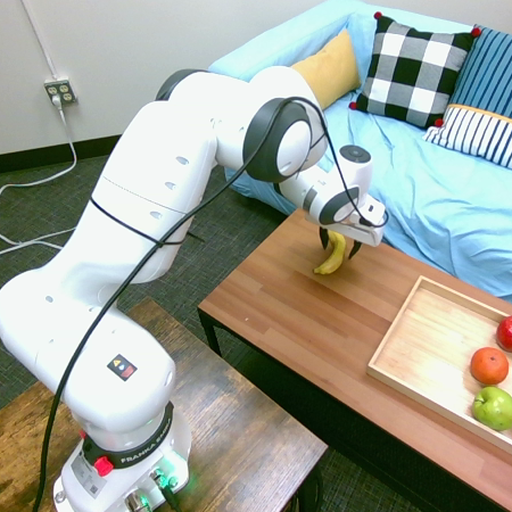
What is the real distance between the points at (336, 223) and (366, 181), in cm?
11.6
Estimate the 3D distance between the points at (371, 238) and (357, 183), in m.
0.20
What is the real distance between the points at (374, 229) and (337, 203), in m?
0.19
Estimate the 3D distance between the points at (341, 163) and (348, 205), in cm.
8.9
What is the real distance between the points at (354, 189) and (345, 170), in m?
0.05
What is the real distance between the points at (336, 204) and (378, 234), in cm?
20.7
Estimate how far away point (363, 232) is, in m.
1.11
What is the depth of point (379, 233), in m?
1.08
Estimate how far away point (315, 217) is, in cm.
95.6
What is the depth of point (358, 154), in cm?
95.7
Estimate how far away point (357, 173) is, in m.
0.94
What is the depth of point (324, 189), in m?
0.94
